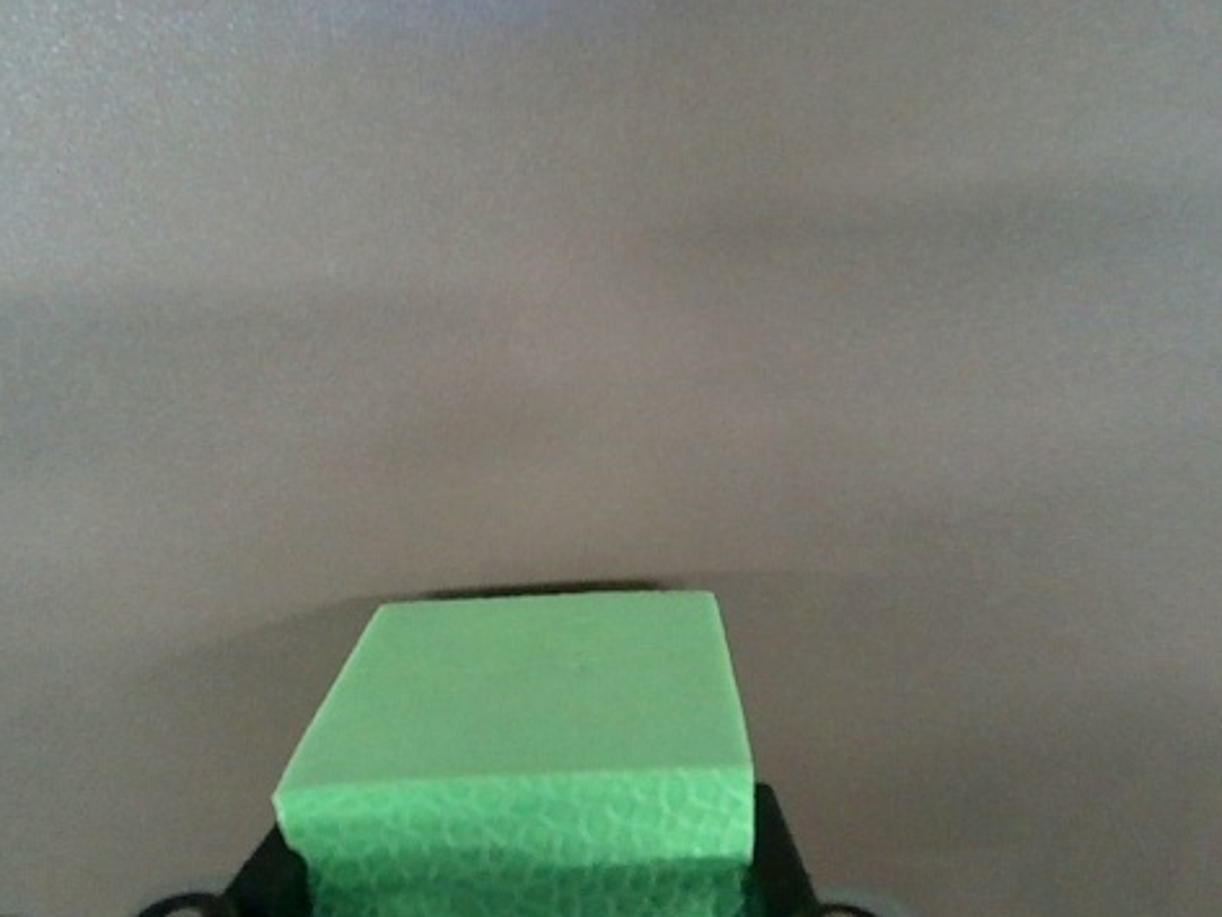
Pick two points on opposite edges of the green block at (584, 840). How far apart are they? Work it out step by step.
Real size: about 6.0 cm
Edges: (288, 840), (749, 840)
Size in pixels = 749 - 288 = 461 px
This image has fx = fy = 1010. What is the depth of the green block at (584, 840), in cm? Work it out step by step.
Depth = focal length * real size / size in pixels = 1010 * 6.0 / 461 = 13.1 cm
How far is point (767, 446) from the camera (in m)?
0.182
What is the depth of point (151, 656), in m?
0.189
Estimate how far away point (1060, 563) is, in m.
0.193
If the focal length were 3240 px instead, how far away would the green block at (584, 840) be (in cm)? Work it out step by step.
Depth = focal length * real size / size in pixels = 3240 * 6.0 / 461 = 42.2 cm
